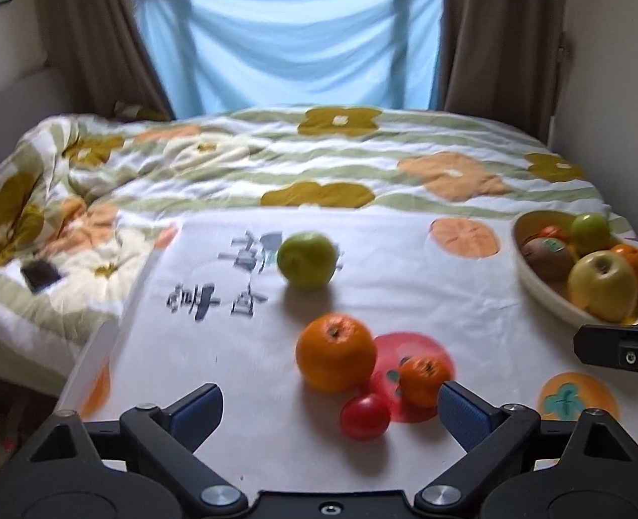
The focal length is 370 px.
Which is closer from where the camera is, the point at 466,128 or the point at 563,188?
the point at 563,188

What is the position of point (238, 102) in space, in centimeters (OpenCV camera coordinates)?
(-35.8, -70.8, 154.4)

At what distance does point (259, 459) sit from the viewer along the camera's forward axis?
21.8 cm

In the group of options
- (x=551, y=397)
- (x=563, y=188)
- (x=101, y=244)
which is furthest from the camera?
(x=563, y=188)

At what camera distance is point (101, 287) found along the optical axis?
2.037ft

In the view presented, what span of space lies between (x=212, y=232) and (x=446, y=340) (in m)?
0.278

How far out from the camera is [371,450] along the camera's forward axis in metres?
0.221

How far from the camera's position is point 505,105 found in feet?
4.398

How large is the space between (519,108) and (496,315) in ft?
4.655

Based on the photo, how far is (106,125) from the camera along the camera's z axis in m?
1.237

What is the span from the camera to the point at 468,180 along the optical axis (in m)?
0.884

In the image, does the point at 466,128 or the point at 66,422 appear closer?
the point at 66,422

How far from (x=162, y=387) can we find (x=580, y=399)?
0.336 meters

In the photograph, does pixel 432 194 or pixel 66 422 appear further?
pixel 432 194

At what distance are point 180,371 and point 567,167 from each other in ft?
3.827

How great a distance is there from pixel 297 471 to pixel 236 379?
8.6 centimetres

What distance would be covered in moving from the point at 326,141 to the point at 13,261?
0.912 meters

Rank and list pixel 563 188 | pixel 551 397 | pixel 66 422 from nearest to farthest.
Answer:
1. pixel 66 422
2. pixel 551 397
3. pixel 563 188

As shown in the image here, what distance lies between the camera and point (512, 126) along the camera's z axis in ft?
4.223

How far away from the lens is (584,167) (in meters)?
1.100

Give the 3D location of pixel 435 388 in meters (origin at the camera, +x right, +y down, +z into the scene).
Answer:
(0.078, 0.085, 0.231)

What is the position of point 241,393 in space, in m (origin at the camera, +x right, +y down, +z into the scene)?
(-0.058, 0.097, 0.257)

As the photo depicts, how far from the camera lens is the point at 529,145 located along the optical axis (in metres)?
1.115
